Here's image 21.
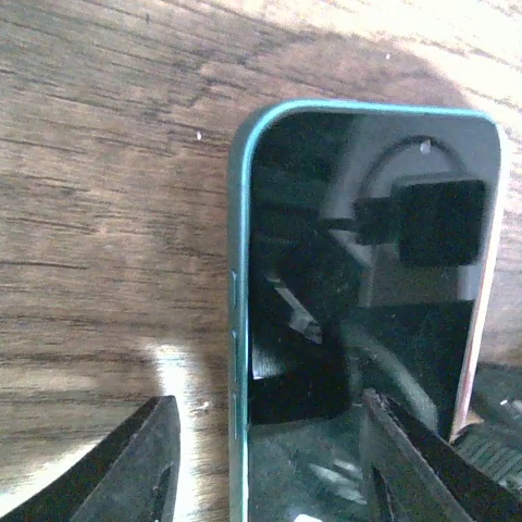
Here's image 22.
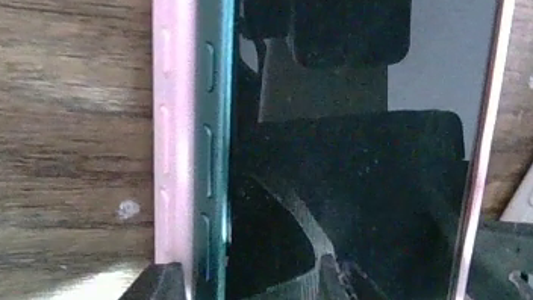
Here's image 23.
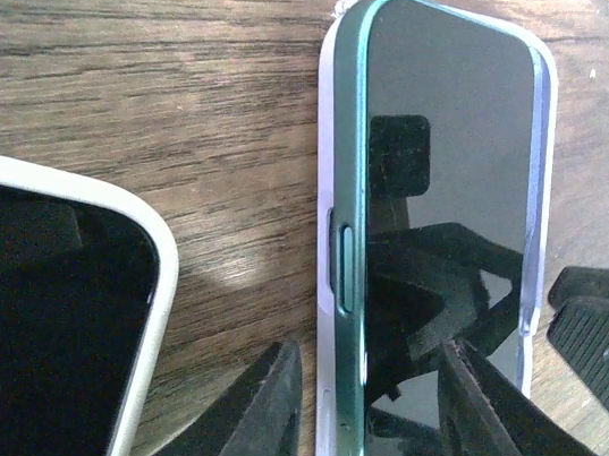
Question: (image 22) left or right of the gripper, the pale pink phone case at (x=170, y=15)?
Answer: Left.

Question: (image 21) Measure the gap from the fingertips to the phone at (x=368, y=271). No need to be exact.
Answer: Roughly 4 centimeters.

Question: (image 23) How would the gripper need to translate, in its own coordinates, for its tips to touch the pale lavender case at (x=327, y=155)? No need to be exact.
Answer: Left by 1 centimeter, up by 4 centimeters, forward by 2 centimeters.

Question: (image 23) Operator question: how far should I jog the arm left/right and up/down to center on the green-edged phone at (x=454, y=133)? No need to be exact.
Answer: Right by 2 centimeters, up by 4 centimeters.

